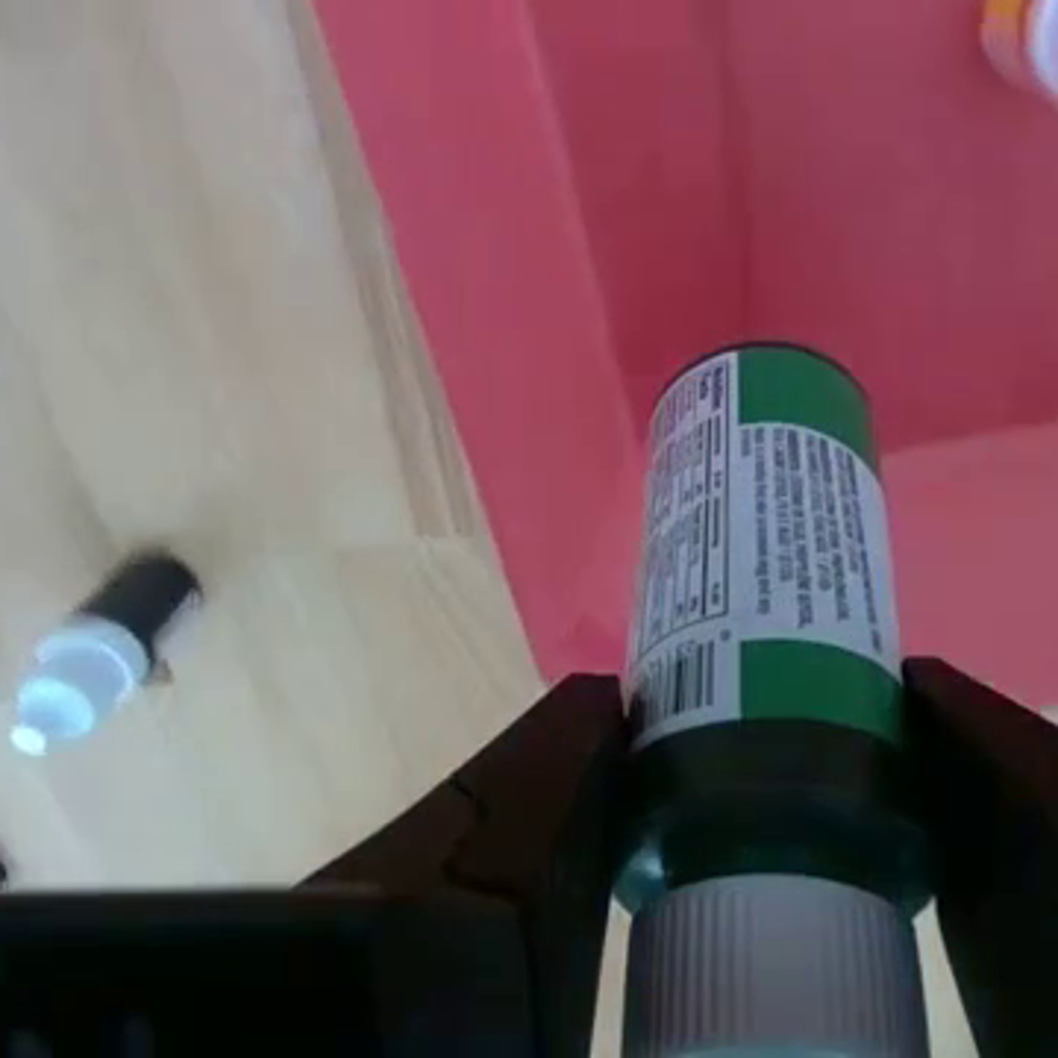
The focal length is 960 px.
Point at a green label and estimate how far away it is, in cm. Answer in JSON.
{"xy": [759, 559], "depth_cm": 10.0}
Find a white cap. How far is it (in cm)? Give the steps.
Location: (777, 977)
Edges: (630, 966), (915, 966)
Span in the image = 915 - 630 = 285 px
Physical span ≈ 2.3 cm
Distance = focal length × physical span / span in the image = 960 × 2.3 / 285 = 7.7 cm
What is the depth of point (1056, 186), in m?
0.164
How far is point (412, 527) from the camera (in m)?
0.205
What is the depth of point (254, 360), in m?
0.185
